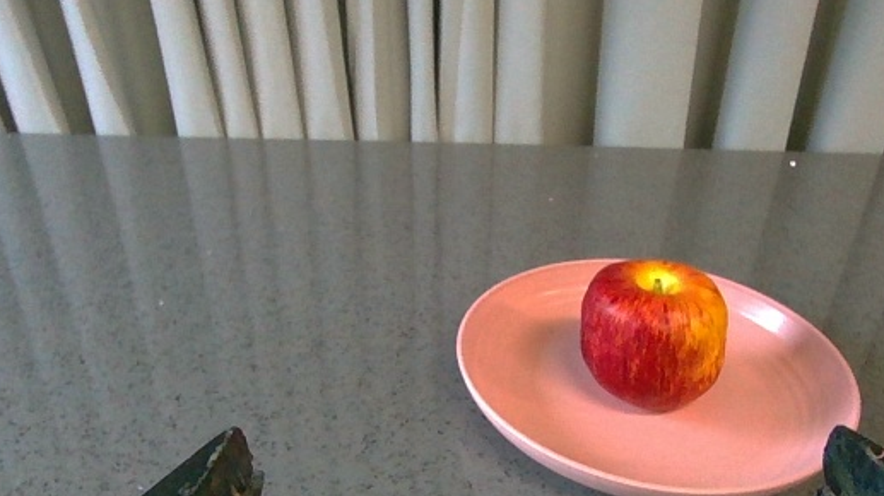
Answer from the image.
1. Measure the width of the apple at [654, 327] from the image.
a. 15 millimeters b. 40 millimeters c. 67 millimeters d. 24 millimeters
c. 67 millimeters
